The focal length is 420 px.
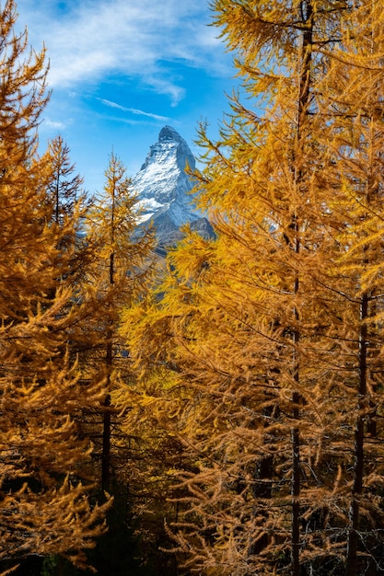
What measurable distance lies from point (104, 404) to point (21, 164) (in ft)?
25.6

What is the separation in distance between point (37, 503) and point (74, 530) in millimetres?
611

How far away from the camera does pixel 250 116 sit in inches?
282

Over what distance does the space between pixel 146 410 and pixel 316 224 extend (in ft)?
16.5

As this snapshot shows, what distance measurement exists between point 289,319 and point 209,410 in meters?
3.15

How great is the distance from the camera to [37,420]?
19.4ft

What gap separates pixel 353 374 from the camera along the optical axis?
14.7 ft

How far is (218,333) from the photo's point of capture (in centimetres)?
639

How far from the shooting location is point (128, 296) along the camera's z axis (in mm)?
12203

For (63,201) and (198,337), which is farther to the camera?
(63,201)

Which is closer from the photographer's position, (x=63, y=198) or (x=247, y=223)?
(x=247, y=223)

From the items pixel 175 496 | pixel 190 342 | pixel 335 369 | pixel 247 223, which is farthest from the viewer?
pixel 175 496

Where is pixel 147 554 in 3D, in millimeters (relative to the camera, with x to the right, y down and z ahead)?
(-948, 5717, 8969)

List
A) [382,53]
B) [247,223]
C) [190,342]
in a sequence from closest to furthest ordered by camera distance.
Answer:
[382,53]
[247,223]
[190,342]

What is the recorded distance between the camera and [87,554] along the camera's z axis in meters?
6.65

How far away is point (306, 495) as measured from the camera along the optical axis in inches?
195

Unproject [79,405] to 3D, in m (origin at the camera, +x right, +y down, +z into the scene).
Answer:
(-1.59, 1.67, 5.93)

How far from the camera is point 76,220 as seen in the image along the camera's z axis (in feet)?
28.4

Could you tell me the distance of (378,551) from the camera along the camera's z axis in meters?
10.4

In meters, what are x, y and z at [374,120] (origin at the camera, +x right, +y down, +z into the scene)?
(1.87, -1.73, 4.29)

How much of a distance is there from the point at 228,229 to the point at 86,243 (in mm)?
6485

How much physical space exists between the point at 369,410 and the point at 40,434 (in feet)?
13.4
